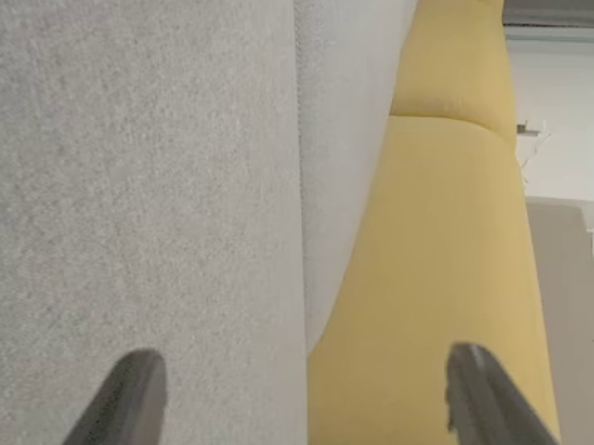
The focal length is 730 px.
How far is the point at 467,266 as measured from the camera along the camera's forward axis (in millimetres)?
1203

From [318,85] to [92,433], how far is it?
2.157 feet

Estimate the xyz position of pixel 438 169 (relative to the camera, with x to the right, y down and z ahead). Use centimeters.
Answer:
(29.4, -10.7, 153.3)

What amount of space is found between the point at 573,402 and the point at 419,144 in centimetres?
64.4

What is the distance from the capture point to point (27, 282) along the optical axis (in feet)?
0.58

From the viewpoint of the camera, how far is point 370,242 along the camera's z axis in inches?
49.22

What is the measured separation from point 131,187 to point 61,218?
0.04 meters

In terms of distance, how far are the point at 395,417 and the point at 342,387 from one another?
3.22 inches

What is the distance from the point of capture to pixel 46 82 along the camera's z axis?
0.586 feet

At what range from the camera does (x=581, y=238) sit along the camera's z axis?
1937 millimetres

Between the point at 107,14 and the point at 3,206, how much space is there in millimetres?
65

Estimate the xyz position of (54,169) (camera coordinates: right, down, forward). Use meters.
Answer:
(-0.061, -0.013, 0.185)

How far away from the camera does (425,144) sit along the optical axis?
1646mm

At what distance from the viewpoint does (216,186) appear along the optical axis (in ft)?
0.96

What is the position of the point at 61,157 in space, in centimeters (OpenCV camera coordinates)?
(-5.9, -1.6, 18.7)

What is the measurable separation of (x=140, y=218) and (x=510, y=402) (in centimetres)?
16.1

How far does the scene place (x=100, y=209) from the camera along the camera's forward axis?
0.21 m

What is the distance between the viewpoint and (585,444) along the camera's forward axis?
125.6 centimetres
